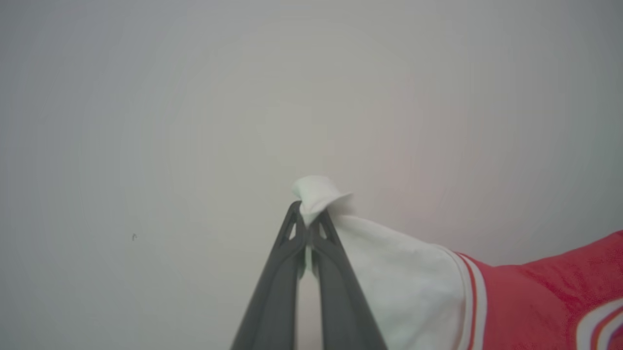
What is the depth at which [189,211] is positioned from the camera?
26.9cm

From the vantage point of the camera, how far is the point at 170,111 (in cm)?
26.1

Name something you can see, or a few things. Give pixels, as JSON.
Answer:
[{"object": "garment", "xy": [535, 296]}]

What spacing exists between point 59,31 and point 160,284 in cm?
30.8

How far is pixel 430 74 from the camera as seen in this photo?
0.772ft

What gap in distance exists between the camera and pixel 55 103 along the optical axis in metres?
0.254

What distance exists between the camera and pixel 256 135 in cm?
26.1

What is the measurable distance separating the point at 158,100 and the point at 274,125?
0.130 meters

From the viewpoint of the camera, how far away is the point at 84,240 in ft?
0.866

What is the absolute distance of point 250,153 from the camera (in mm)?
259

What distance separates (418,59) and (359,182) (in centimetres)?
14.0

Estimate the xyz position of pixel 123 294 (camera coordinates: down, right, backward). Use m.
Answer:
(0.147, -0.216, -0.273)

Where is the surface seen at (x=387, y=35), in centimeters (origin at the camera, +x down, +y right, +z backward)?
(-14.7, 8.6, -26.1)

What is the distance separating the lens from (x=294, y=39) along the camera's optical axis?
26.0 centimetres

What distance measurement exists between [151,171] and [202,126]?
76 millimetres
